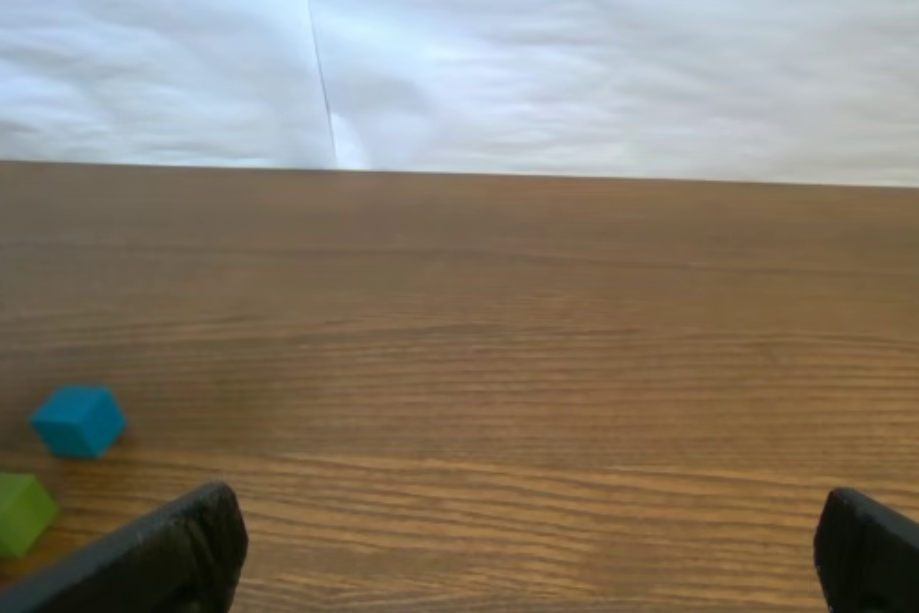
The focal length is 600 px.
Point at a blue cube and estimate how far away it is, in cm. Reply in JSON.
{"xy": [79, 420], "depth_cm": 30.2}
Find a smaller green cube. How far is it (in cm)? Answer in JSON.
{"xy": [2, 511], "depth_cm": 25.8}
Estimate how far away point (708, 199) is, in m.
0.574
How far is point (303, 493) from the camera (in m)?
0.298
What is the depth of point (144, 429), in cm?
33.0
